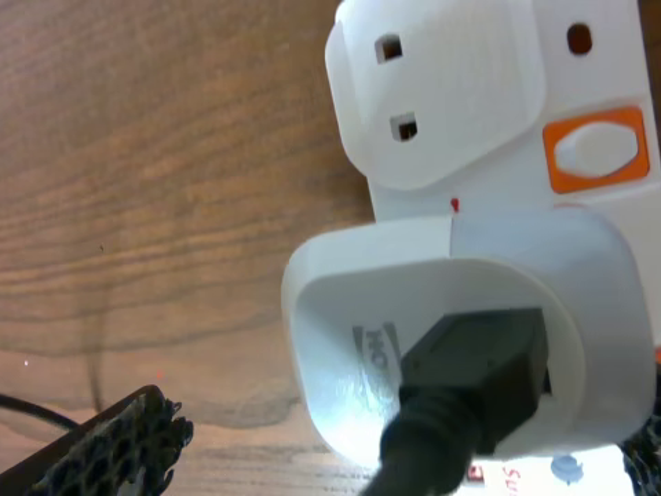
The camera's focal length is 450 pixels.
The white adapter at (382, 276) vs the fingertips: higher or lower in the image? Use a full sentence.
In the image, the white adapter at (382, 276) appears higher than the fingertips.
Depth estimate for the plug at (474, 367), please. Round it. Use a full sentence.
The distance between the lens and the plug at (474, 367) is 5 cm.
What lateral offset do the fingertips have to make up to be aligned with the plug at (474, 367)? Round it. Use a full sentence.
The left/right displacement of the plug at (474, 367) relative to the tool tip is 1 cm to the right.
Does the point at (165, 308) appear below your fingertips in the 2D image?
No.
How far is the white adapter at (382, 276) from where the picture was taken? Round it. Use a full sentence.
From the lens, the white adapter at (382, 276) is about 8 cm away.
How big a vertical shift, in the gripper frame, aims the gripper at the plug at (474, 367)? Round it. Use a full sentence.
In the gripper's own frame, the plug at (474, 367)'s up/down displacement from the approach line is 4 cm up.
